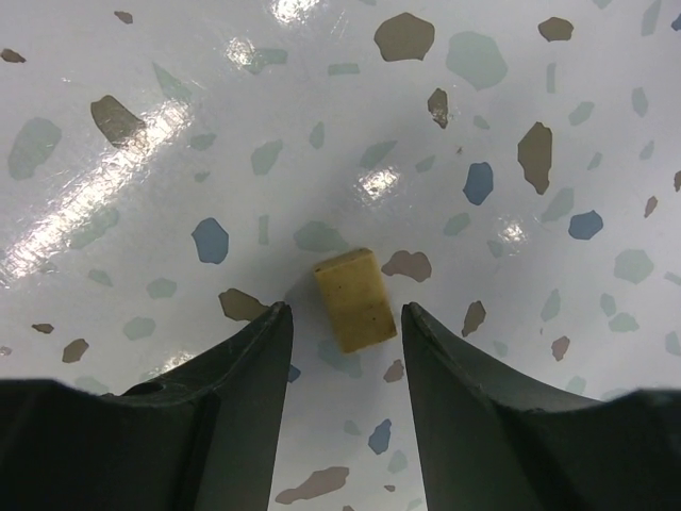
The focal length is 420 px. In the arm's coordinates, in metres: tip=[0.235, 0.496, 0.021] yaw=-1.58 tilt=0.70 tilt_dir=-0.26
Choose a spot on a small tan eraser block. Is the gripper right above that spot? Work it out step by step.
Small tan eraser block: at (348, 279)
Spot straight below the gripper: (344, 312)
Gap right in the image ~ 0.000 m
Gap up in the image ~ 0.013 m
Image right, in the arm's axes = (cos(yaw), sin(yaw)) = (cos(-1.58), sin(-1.58)) = (-0.009, -1.000)
Image up, in the arm's axes = (-sin(yaw), cos(yaw)) = (1.000, -0.009)
Move = gap right * image right + gap up * image up = 0.000 * (-0.009, -1.000) + 0.013 * (1.000, -0.009) = (0.013, 0.000) m
New position = tip + move = (0.235, 0.496) + (0.013, 0.000) = (0.248, 0.496) m
Length of the move = sqrt(0.013**2 + 0.000**2) = 0.013 m
Lined up (within 0.02 m)? 0.013 < 0.02, so yes
